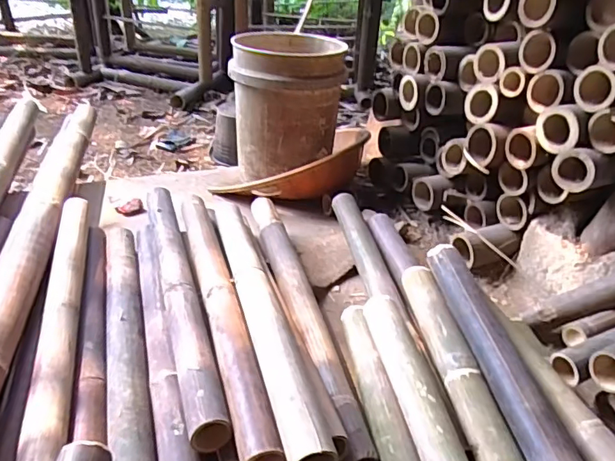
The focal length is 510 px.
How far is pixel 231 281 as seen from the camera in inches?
34.15

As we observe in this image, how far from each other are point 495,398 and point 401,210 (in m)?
0.658

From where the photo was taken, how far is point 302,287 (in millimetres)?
901

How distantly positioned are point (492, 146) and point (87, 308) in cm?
80.5

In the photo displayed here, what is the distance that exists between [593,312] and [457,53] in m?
0.611

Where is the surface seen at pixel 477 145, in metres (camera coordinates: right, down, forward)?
(0.350, -0.176, 1.055)

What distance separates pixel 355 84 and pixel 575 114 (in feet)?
5.923

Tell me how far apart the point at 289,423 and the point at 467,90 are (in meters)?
0.816

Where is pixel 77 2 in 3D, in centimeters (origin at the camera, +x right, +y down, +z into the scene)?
(-111.0, -109.8, 247.1)

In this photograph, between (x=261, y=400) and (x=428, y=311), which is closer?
(x=261, y=400)

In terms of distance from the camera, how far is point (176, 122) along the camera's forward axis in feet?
7.424

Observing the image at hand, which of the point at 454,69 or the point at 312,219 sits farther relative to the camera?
the point at 312,219

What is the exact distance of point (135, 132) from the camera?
2167 millimetres

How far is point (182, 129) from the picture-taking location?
222.2 centimetres

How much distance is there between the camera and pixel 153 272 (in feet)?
3.093

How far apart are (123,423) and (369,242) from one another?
56.9cm

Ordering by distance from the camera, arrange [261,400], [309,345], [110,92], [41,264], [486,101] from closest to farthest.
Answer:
1. [261,400]
2. [309,345]
3. [41,264]
4. [486,101]
5. [110,92]

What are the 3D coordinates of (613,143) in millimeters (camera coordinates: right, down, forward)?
(509, -145, 854)

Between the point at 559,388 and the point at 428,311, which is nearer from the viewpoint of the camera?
the point at 559,388

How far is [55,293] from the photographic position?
0.850m

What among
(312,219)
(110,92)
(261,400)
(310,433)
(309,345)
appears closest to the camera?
(310,433)

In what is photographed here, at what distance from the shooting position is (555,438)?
0.613 m

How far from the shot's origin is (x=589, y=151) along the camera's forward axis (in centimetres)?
86.5
